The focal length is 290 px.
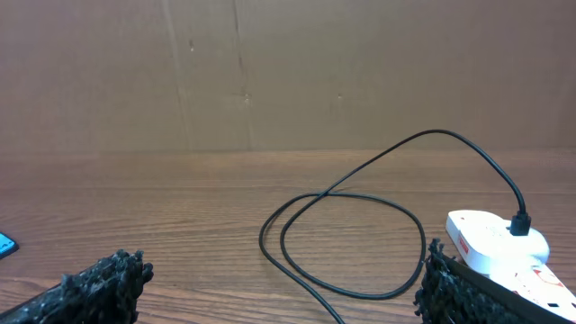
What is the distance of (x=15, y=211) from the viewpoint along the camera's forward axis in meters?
0.523

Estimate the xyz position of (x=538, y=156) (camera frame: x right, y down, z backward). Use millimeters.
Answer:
(457, -8, -522)

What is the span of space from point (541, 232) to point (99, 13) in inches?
32.18

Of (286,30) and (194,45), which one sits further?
(194,45)

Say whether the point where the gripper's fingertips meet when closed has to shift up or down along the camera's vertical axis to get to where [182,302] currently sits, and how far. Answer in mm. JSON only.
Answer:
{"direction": "down", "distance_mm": 118}

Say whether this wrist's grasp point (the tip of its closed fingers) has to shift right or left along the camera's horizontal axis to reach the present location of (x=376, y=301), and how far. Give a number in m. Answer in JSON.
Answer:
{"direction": "right", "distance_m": 0.092}

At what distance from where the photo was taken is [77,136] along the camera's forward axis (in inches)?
28.14

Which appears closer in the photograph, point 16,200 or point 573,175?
point 573,175

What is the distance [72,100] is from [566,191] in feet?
3.140

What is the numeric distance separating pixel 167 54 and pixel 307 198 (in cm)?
41.0

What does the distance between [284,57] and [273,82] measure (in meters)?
0.054

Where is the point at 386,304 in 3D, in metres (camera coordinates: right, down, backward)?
(0.100, 0.142, -0.287)

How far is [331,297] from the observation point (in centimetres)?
30.0

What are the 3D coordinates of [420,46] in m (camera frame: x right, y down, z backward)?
(0.242, -0.205, -0.520)

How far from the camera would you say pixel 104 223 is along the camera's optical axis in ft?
1.506

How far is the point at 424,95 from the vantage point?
0.555 metres

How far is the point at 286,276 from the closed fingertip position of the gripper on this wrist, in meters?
0.256

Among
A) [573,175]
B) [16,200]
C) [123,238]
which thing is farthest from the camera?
[16,200]

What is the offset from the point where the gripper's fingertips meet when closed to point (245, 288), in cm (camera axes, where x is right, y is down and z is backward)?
(-4.4, 10.6, -22.7)

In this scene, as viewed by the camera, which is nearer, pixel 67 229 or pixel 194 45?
pixel 67 229

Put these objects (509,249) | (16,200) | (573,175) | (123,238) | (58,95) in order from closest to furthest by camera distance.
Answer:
(509,249)
(123,238)
(573,175)
(16,200)
(58,95)

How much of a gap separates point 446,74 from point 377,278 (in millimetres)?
410

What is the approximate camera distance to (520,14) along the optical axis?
476 mm

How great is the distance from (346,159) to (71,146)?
2.222 feet

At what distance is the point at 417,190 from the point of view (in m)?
0.461

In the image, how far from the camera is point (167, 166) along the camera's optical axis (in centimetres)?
63.1

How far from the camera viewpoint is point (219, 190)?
0.519 meters
